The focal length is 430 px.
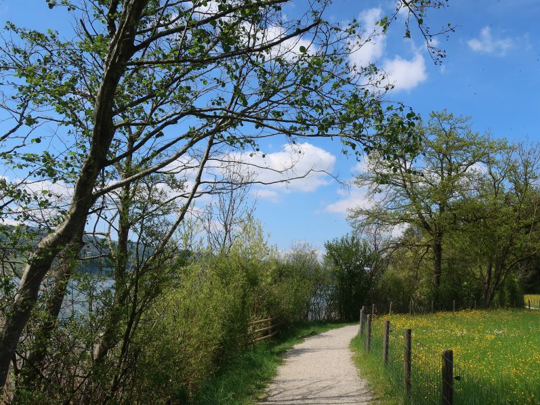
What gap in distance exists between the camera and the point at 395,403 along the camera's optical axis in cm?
711

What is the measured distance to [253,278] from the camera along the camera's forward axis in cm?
1675

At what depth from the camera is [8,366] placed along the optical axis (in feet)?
14.5

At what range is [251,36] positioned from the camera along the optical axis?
5.23 m

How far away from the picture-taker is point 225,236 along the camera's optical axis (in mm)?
29241

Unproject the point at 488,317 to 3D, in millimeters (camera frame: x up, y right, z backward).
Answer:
(-5354, 10197, -19775)

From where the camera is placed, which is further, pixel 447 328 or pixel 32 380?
pixel 447 328

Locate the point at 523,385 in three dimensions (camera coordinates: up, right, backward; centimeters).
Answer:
(-263, 364, -610)

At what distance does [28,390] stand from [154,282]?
174 cm

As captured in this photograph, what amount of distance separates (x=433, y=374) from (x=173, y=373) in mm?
3963

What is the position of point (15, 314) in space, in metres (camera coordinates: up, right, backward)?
(-1.08, -2.46, -4.34)

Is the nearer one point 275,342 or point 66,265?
point 66,265

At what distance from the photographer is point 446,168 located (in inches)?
1081

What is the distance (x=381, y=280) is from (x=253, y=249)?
15.8 m

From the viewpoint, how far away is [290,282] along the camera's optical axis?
23.9m

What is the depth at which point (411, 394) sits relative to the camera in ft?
21.1

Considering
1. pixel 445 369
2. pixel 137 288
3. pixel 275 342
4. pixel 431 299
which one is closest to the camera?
pixel 445 369

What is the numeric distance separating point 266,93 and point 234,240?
45.2 ft

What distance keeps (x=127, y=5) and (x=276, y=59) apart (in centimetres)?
182

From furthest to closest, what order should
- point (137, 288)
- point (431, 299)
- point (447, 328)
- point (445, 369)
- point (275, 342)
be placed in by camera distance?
1. point (431, 299)
2. point (275, 342)
3. point (447, 328)
4. point (137, 288)
5. point (445, 369)

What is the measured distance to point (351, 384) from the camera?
9.57 metres

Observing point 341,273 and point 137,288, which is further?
point 341,273

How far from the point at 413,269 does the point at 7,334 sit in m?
30.1
